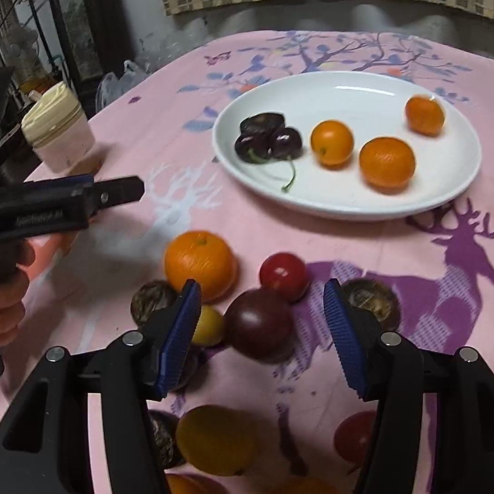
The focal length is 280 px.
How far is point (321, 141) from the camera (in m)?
0.212
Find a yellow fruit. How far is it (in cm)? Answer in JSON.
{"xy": [215, 437], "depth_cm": 9.1}
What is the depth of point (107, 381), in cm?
5.4
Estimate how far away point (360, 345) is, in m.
0.075
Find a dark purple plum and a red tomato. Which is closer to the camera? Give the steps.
Dark purple plum: at (262, 124), depth ≈ 25.3 cm
Red tomato: at (283, 273), depth ≈ 15.3 cm
Comparison: 15.3 < 25.3
Closer to the camera: red tomato
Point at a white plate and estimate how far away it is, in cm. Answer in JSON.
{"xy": [368, 102], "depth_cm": 29.7}
